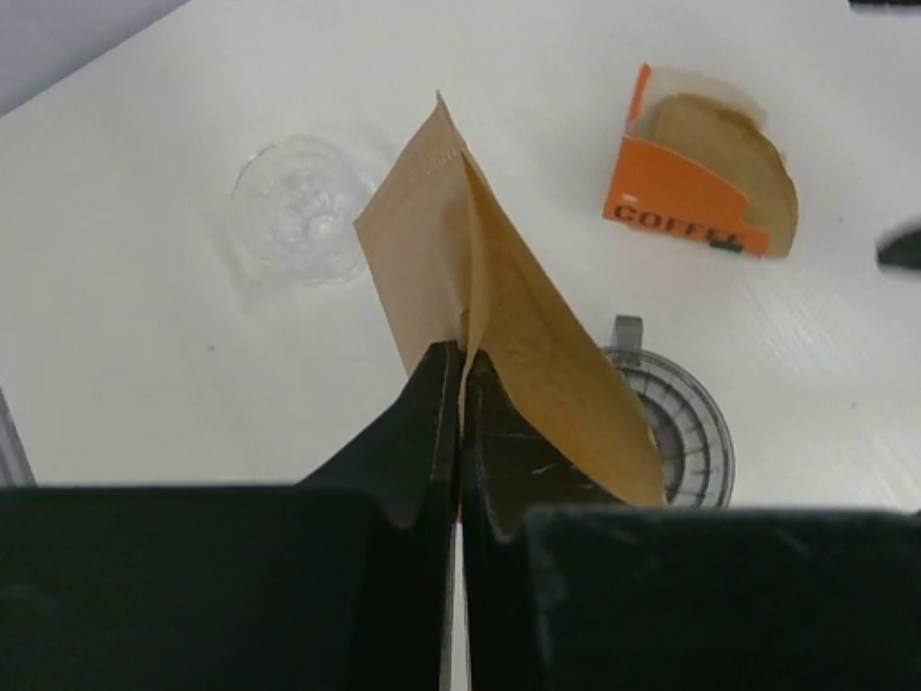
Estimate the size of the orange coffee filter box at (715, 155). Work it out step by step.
True size ~ 11.7 cm
Endpoints: (694, 239), (733, 87)
Size in pixels = sqrt((733 - 694)**2 + (239 - 87)**2) = 157 px
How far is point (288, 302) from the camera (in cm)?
59.4
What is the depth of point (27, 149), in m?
0.670
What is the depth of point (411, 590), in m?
0.051
